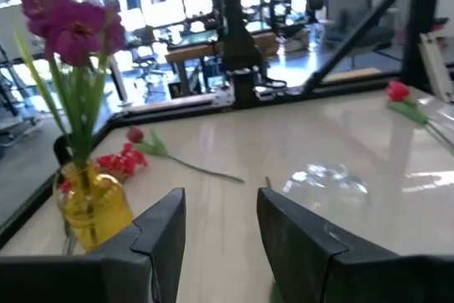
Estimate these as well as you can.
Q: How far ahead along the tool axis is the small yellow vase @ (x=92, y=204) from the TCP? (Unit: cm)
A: Roughly 13.9 cm
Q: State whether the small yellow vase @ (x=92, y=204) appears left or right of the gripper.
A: Left
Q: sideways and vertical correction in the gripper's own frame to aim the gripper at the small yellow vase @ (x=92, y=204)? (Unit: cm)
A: Left by 11.3 cm; down by 8.4 cm
